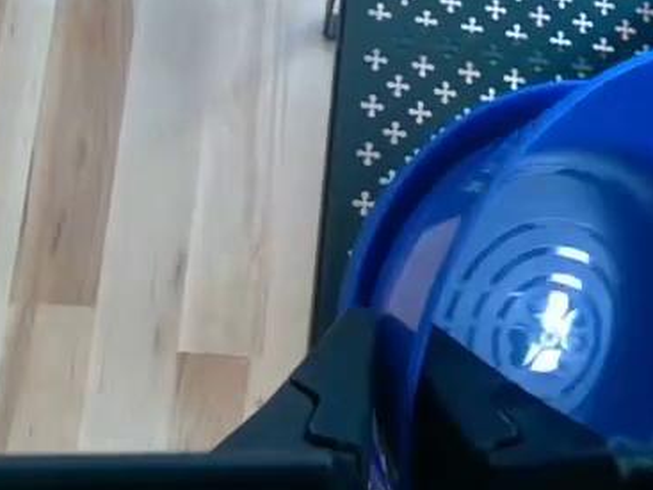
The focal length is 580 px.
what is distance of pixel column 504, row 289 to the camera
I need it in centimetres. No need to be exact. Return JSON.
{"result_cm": 13}

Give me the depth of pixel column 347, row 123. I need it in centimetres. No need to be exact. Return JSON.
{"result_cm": 18}

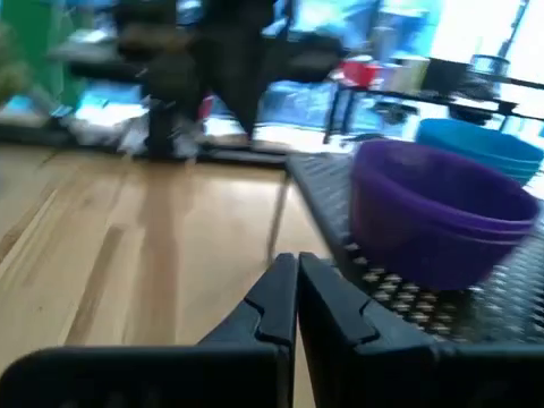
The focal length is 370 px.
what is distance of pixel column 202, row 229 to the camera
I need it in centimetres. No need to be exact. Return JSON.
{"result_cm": 49}

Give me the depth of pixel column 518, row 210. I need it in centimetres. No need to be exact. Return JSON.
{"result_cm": 24}

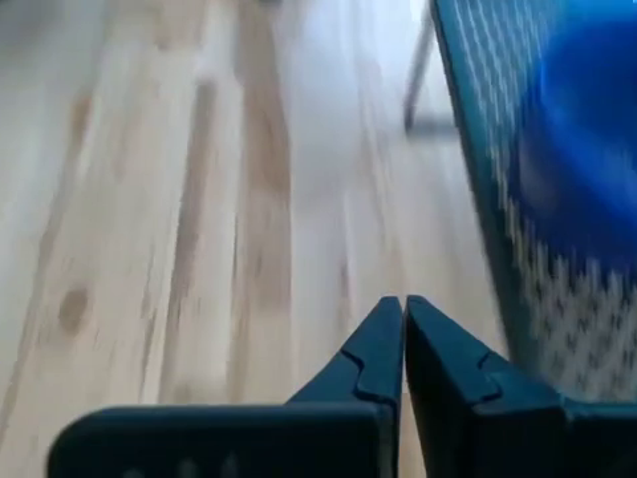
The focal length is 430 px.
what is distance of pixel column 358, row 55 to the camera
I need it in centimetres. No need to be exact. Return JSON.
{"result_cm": 44}

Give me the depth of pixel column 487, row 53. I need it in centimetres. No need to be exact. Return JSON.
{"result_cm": 25}

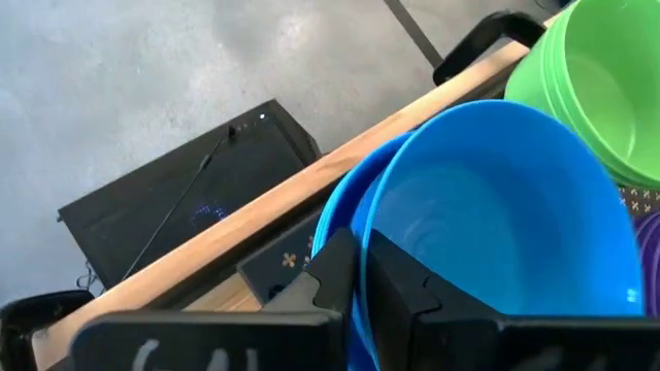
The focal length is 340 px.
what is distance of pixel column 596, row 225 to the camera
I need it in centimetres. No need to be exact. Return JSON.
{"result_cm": 14}

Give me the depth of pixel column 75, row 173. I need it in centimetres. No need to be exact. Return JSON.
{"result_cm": 107}

